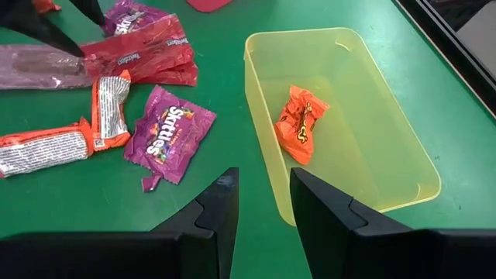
How far from the tips of my gripper is the yellow bin at (340, 116)? Use centimeters.
Answer: 21.2cm
